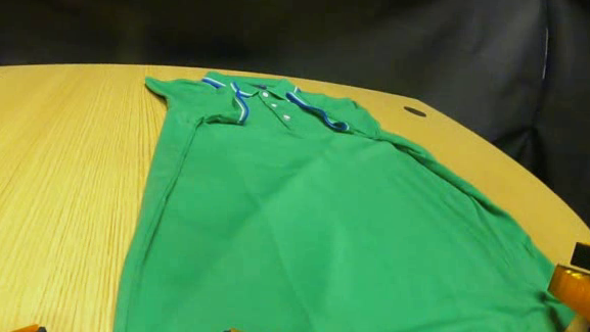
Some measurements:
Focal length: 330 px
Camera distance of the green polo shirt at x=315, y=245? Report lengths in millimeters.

Around 211 millimetres

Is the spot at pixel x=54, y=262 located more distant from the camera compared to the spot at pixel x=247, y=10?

No

